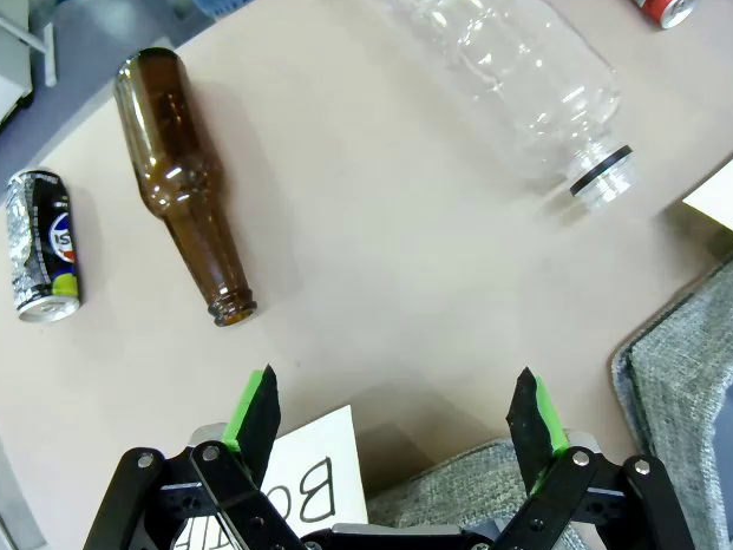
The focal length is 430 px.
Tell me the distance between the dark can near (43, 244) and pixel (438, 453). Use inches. 12.0 in.
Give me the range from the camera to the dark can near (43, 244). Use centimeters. 24.9 cm.
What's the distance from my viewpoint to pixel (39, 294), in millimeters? 235 mm.
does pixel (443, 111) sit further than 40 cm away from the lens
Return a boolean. False
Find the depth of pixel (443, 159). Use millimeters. 246 mm.
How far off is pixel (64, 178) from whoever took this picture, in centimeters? 29.4 cm.
